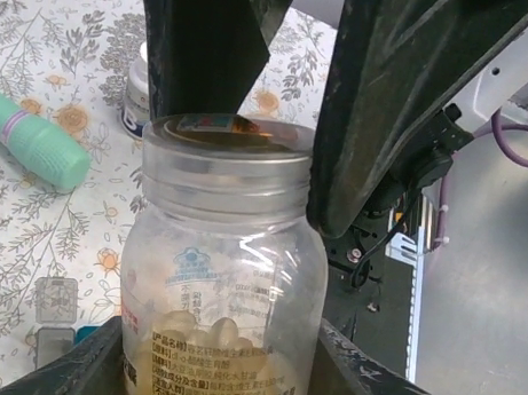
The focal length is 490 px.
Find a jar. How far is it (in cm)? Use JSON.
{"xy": [223, 261], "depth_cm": 9.7}
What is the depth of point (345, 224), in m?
0.104
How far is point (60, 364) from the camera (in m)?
0.102
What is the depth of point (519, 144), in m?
0.665
